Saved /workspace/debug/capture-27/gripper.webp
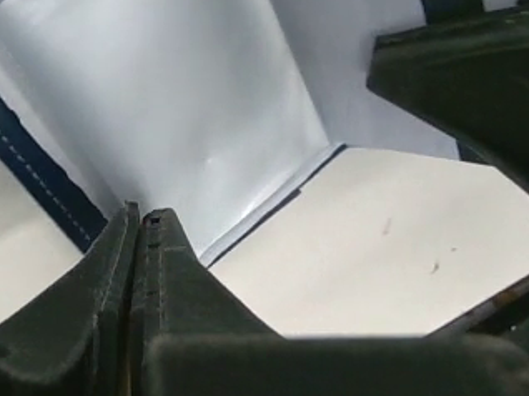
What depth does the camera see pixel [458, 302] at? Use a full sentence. The camera is separated from pixel [458, 302] by 26.9 cm.
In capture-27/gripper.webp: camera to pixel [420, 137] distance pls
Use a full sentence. The estimated depth of pixel [420, 137] from the camera is 16.2 cm.
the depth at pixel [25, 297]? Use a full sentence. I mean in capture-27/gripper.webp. Along the camera's viewing axis, pixel [25, 297] is 17.0 cm out.
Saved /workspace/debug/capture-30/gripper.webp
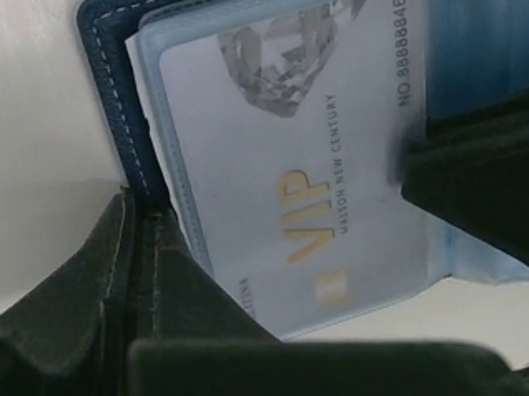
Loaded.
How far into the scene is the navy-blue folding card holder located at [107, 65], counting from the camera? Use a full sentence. The camera's distance to the navy-blue folding card holder located at [107, 65] comes out to 12.5 cm.
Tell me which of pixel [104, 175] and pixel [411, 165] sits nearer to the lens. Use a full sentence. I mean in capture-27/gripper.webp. Out of pixel [104, 175] and pixel [411, 165], closest to the camera is pixel [104, 175].
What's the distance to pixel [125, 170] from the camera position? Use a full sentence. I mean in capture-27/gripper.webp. In camera coordinates, pixel [125, 170] has a depth of 15.1 cm.
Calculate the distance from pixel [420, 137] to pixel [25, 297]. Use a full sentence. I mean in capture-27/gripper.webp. A straight line from pixel [420, 137] to pixel [25, 297] would be 10.9 cm long.
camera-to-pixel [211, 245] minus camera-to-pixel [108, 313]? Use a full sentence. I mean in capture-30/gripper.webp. How much farther pixel [211, 245] is than pixel [108, 313] from the camera: 6.4 cm.
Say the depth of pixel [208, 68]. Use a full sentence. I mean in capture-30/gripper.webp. Relative to the camera, pixel [208, 68] sits at a depth of 12.5 cm.
